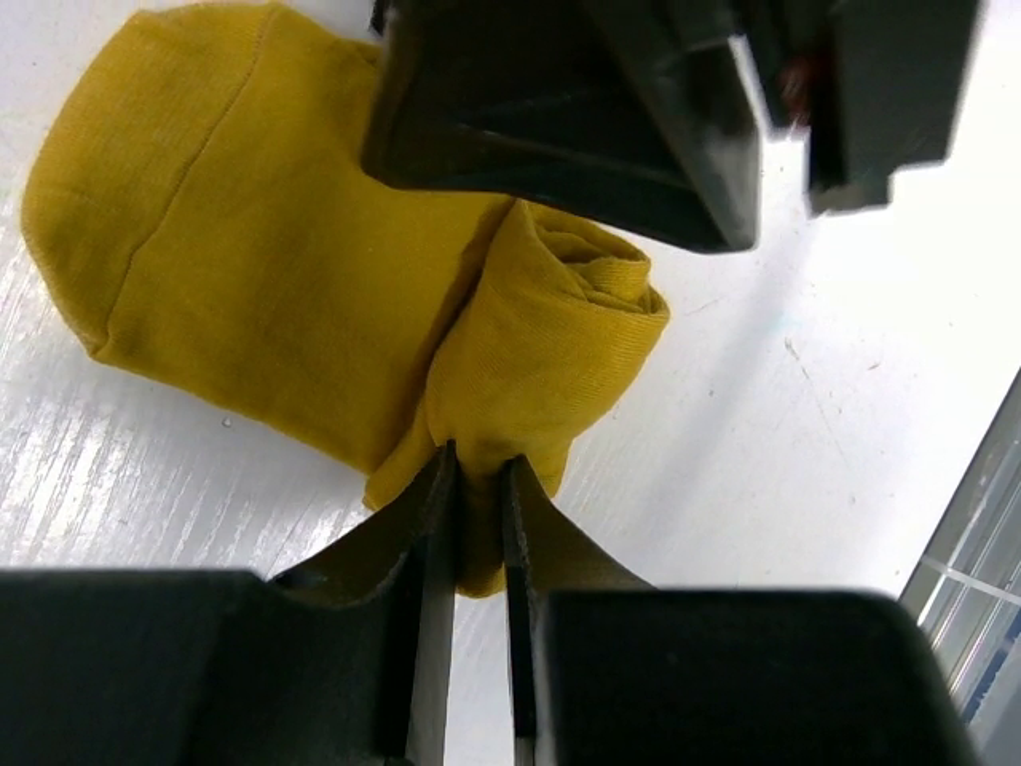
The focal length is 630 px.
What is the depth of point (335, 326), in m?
0.142
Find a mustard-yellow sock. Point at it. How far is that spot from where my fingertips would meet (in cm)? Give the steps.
Where the fingertips would meet: pixel (483, 461), depth ≈ 14.9 cm
Mustard-yellow sock: pixel (217, 248), depth ≈ 13.0 cm
Ahead = object depth - fingertip depth = 13.0 - 14.9 = -1.9 cm
Right of the fingertips ≈ -5.5 cm
Down from the fingertips ≈ -4.7 cm
Distance = √(ahead² + right² + down²) = √((-1.9)² + (-5.5)² + (-4.7)²) = 7.5 cm
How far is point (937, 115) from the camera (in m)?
0.064
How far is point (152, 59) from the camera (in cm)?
11.9
